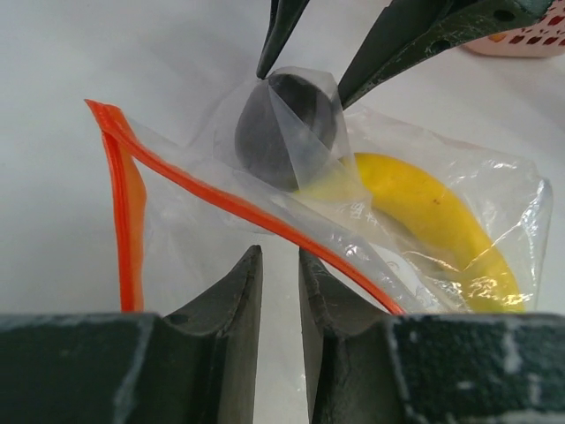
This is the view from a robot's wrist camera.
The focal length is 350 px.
Lateral shift needed to align the end effector with the bag at pixel <434, 223>? Roughly is fine. -> I need to move sideways to line up with the bag at pixel <434, 223>, and the move is 97 mm right.
With 30 mm more along my pointing direction, would I still be short of the bag at pixel <434, 223>? -> yes
